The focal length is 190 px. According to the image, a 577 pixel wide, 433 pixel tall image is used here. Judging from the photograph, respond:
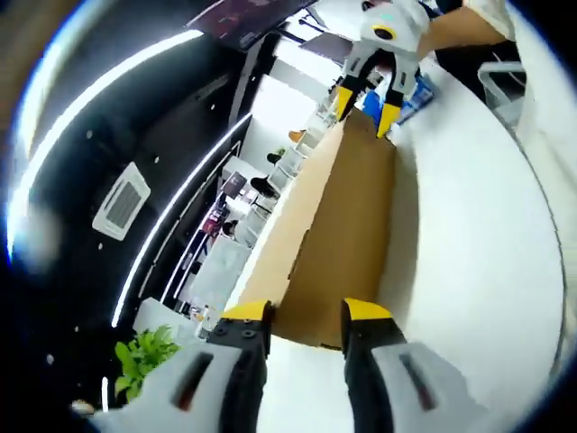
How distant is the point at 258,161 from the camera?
5631 mm

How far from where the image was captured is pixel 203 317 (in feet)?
8.622

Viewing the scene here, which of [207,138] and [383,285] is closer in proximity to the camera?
[383,285]

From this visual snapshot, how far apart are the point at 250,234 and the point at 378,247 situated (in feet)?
9.038

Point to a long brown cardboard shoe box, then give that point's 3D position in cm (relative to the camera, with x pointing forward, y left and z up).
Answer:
(352, 225), at (16.7, -4.5, -0.6)

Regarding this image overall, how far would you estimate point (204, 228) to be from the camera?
3246 millimetres

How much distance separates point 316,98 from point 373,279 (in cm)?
518.2

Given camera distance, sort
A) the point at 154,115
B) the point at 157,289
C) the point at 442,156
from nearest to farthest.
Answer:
1. the point at 442,156
2. the point at 154,115
3. the point at 157,289

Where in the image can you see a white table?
(478,253)

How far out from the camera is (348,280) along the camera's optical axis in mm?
149

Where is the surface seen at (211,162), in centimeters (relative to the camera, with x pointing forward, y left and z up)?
(458.3, 245.3, 153.0)

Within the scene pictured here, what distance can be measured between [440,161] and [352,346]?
0.207 meters

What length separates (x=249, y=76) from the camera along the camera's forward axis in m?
3.409

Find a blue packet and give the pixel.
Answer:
(417, 92)

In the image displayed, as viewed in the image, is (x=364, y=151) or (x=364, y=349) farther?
(x=364, y=151)

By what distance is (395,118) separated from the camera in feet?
0.652

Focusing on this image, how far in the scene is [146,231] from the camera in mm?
2740

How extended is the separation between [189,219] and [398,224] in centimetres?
585.5

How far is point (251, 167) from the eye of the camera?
5.493m

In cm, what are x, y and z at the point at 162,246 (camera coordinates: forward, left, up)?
(393.4, 361.3, -71.1)
